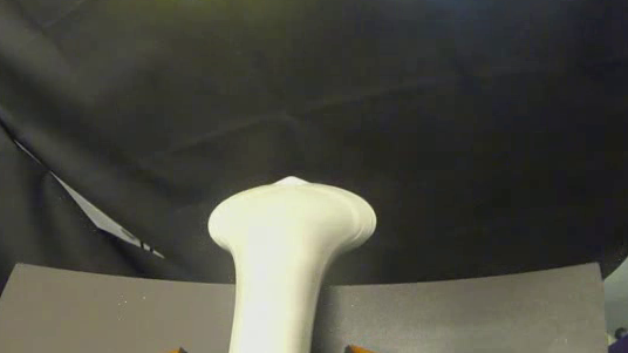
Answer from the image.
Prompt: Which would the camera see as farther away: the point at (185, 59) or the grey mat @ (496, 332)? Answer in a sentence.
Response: The point at (185, 59) is further away.

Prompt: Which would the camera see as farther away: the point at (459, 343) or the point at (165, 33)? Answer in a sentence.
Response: The point at (165, 33) is further away.

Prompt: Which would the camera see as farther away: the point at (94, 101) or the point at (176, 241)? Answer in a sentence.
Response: The point at (176, 241) is further away.

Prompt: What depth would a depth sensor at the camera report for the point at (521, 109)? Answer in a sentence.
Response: It's about 52.8 cm away.

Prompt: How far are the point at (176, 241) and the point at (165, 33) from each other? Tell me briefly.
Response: 51.5 cm

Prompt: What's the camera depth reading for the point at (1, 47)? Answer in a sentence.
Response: Its depth is about 48.1 cm.

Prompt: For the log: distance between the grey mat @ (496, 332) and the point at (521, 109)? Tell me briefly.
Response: Straight line: 48.1 cm.

